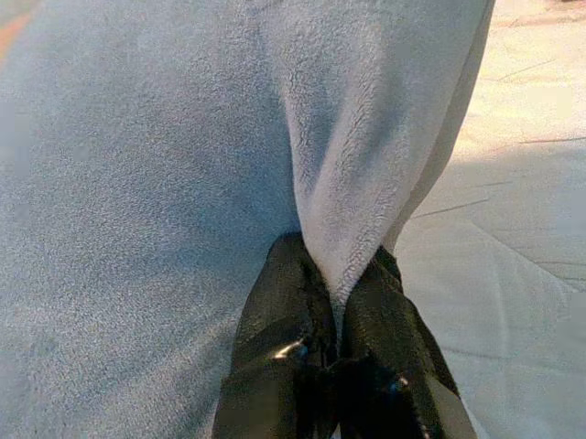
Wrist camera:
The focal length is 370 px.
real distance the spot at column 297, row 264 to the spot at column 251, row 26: 6 cm.
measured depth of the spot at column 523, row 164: 29 cm.
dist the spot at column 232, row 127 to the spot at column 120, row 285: 5 cm.
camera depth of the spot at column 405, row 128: 7 cm.
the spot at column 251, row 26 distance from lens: 8 cm.
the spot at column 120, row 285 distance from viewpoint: 9 cm.
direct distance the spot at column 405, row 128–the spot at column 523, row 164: 27 cm.
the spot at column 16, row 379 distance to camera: 8 cm.
